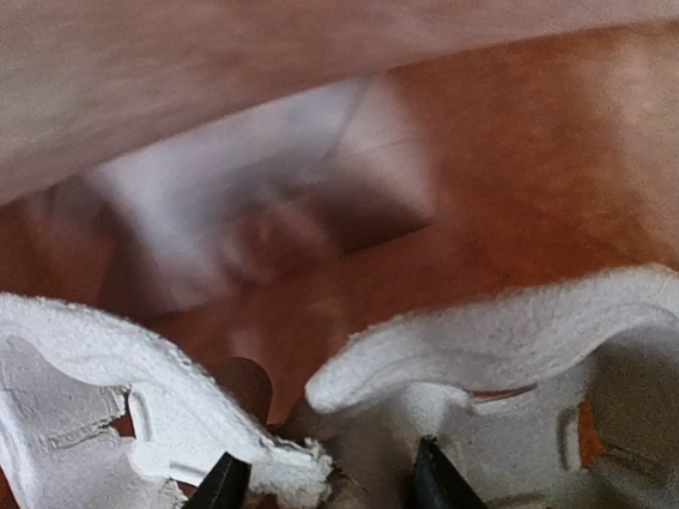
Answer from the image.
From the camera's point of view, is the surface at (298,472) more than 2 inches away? yes
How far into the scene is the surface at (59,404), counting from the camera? 4.3 inches
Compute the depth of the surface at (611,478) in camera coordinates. 4.0 inches
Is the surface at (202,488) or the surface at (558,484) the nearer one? the surface at (202,488)
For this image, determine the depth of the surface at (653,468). 3.6 inches
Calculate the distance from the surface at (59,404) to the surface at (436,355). 4.7 inches
